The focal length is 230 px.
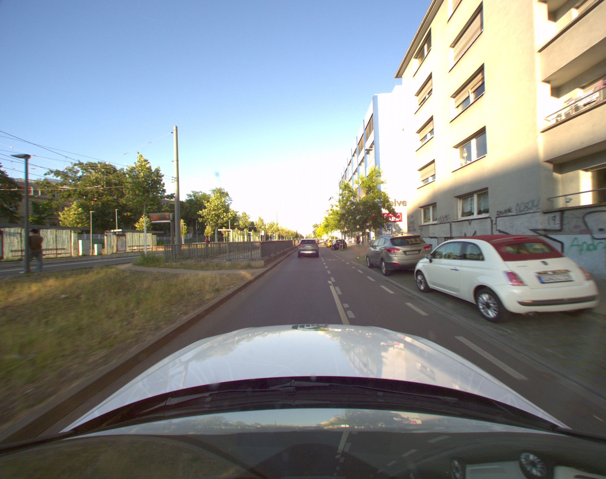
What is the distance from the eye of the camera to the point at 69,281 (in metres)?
7.39

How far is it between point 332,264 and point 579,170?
1085 centimetres

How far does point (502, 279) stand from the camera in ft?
12.6

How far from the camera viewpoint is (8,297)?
18.5ft

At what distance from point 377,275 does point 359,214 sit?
6.47 meters

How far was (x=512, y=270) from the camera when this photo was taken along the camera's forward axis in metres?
3.84

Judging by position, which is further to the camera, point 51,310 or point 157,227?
point 157,227

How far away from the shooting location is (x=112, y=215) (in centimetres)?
5422

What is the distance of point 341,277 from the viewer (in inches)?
363

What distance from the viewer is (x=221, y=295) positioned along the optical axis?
6.22 metres

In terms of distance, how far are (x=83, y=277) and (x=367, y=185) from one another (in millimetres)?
14895

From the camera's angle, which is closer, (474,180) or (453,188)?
(474,180)

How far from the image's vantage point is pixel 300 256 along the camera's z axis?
1959 cm

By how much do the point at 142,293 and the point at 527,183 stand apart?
521 inches

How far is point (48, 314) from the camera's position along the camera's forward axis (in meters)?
4.77

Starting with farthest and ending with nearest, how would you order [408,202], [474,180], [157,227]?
[157,227] > [408,202] > [474,180]

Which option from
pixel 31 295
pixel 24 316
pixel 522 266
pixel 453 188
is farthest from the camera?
pixel 453 188

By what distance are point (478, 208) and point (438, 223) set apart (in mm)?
2814

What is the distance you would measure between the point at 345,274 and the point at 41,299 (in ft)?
30.9

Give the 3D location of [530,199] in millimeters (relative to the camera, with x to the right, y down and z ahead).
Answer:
(8096, -1371, 8209)

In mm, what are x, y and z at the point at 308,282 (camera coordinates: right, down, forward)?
(64, 1602, 8279)

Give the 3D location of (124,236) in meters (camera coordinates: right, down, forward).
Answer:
(-22.27, -0.15, 27.67)

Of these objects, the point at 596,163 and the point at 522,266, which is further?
the point at 596,163
